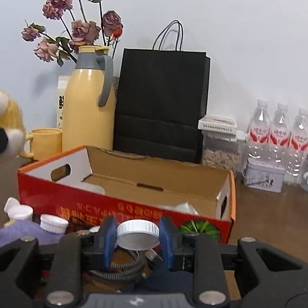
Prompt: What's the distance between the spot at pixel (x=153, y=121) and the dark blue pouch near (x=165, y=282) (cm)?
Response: Straight line: 53.3 centimetres.

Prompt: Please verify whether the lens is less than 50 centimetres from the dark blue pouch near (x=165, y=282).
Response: Yep.

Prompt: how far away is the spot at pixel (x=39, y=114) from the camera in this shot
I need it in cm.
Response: It's about 98.5 centimetres away.

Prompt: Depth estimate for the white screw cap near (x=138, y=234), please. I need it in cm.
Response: Looks like 12.3 centimetres.

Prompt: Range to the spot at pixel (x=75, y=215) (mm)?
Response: About 350 millimetres.

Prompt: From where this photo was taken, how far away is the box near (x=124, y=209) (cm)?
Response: Depth: 32.4 centimetres.

